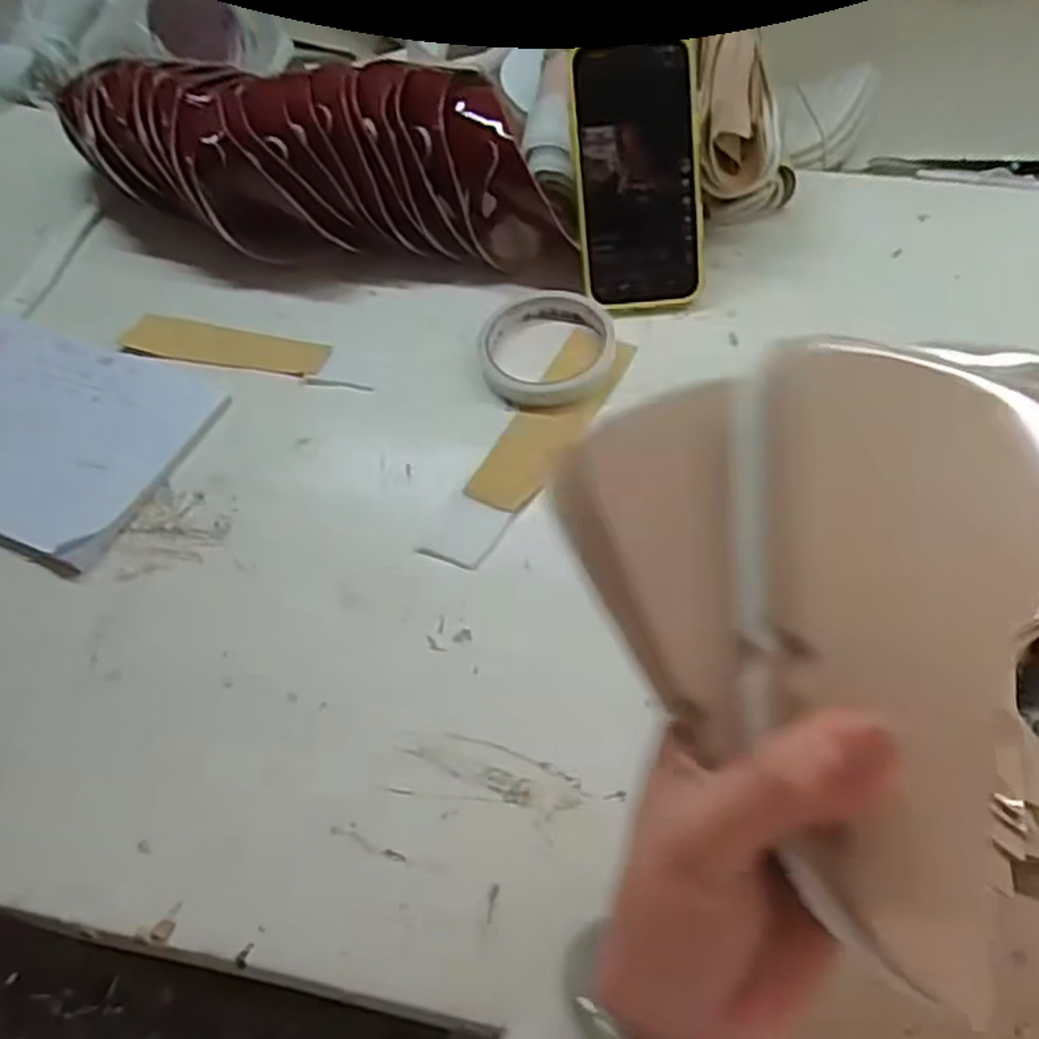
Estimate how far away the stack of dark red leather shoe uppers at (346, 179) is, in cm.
60.5
